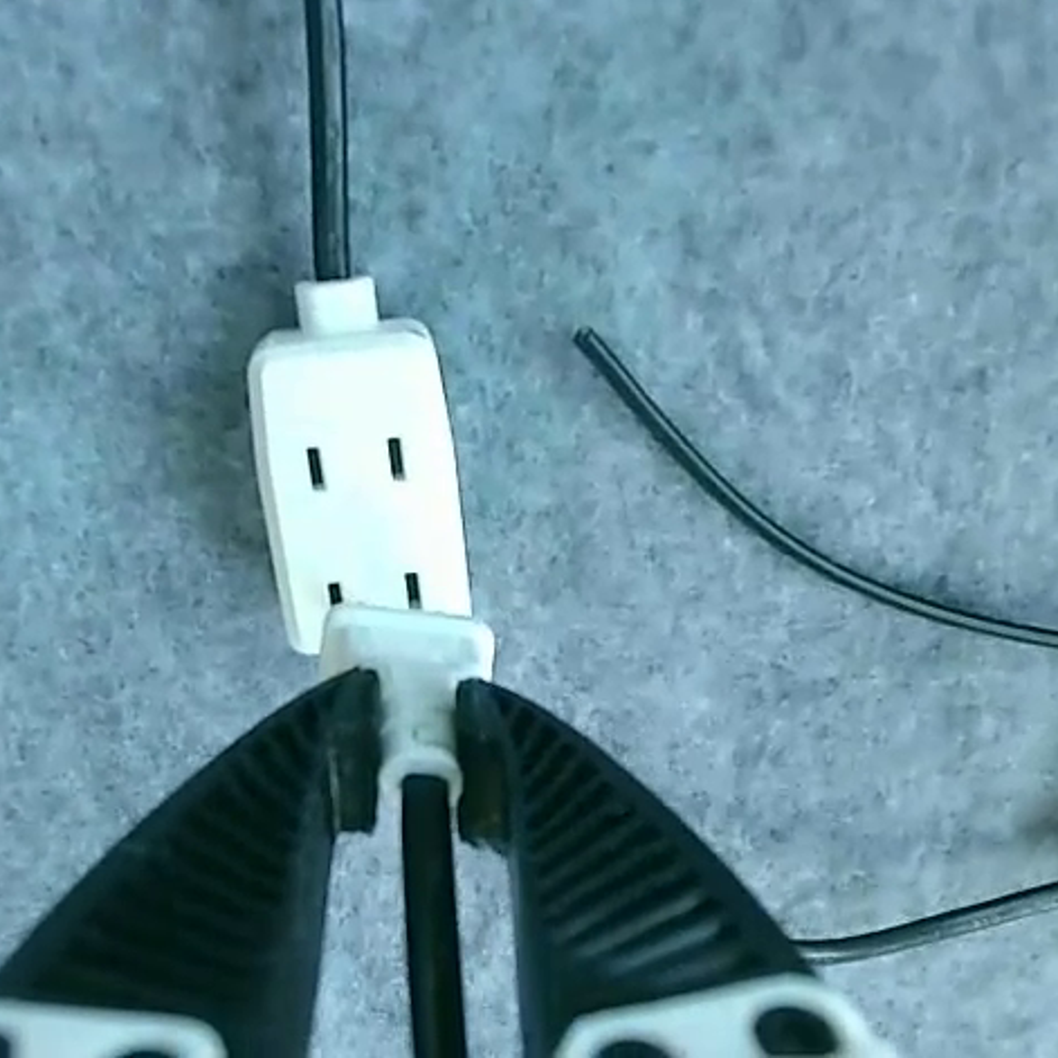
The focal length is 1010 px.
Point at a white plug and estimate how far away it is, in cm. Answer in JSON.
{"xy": [358, 479], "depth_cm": 14.9}
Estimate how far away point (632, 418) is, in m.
0.17
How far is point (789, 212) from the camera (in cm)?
16.4
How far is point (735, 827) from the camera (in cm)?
19.5
